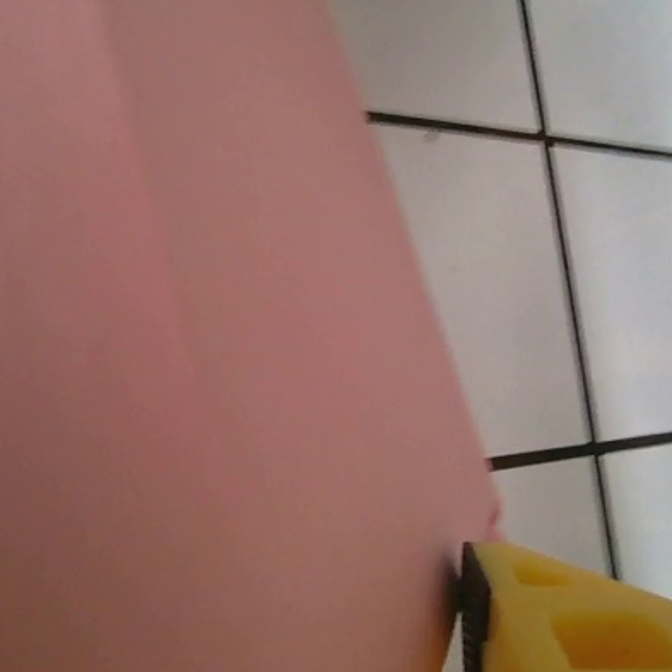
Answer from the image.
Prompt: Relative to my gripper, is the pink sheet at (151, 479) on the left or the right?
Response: left

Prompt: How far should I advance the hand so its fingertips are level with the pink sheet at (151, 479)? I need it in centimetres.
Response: 4.6

